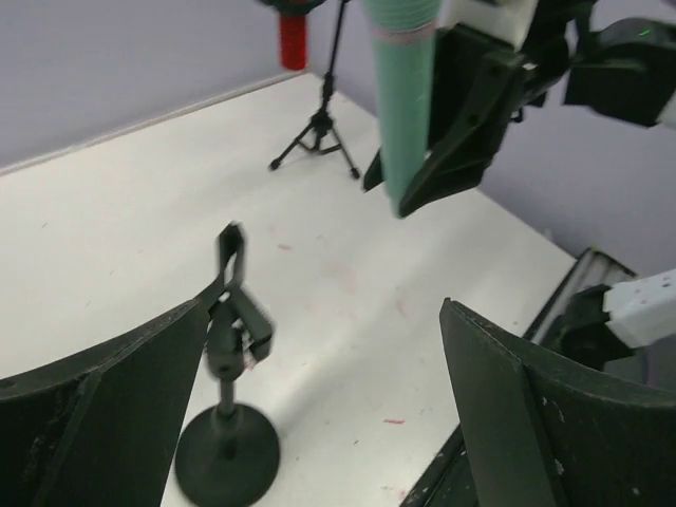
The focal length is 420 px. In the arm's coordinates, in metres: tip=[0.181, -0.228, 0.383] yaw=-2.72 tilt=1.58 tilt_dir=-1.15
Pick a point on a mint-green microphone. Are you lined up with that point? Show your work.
Mint-green microphone: pixel (402, 23)
Going straight down, the gripper lands at: (265, 503)
Error right in the image: about 0.027 m
Error up in the image: about 0.138 m
Image right, in the arm's axes = (cos(yaw), sin(yaw)) = (cos(-2.72), sin(-2.72)) = (-0.912, -0.409)
Image up, in the arm's axes = (-sin(yaw), cos(yaw)) = (0.409, -0.912)
Move = error right * image right + error up * image up = 0.027 * (-0.912, -0.409) + 0.138 * (0.409, -0.912) = (0.032, -0.137) m
New position = tip + move = (0.181, -0.228) + (0.032, -0.137) = (0.213, -0.365) m
Length of the move = sqrt(0.032^2 + (-0.137)^2) = 0.141 m
Lined up (within 0.02 m)? 0.141 >= 0.02, so no
